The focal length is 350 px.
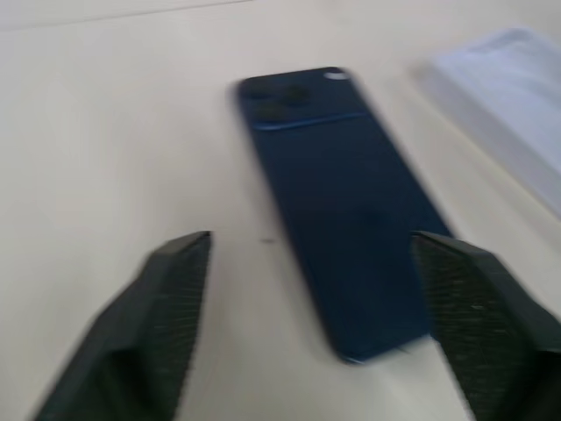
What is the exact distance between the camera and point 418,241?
0.314 feet

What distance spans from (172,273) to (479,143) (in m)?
0.184

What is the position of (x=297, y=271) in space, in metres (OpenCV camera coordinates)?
(0.006, 0.022, 0.127)

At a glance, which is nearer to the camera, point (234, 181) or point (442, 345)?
point (442, 345)

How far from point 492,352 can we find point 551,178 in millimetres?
150

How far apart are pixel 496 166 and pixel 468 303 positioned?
0.460 feet

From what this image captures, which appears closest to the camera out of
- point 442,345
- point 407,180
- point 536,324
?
point 536,324

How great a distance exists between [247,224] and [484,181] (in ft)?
0.408

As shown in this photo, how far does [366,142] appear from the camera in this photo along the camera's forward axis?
0.544 ft

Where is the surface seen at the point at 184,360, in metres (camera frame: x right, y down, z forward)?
(-0.022, 0.033, 0.077)

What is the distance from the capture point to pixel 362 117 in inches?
6.86

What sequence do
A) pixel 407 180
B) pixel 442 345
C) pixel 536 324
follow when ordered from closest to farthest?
pixel 536 324
pixel 442 345
pixel 407 180

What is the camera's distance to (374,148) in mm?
165

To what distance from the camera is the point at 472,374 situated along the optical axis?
73mm

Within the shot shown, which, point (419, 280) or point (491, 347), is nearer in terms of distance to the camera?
point (491, 347)

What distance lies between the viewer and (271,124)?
0.534ft

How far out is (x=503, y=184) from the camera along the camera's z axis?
0.579 ft

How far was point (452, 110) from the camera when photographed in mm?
197

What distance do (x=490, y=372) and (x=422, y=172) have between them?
119 millimetres

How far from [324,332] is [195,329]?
0.047m

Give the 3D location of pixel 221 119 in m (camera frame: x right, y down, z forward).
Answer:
(-0.028, -0.044, 0.165)

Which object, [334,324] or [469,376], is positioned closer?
[469,376]

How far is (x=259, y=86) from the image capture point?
0.175 meters
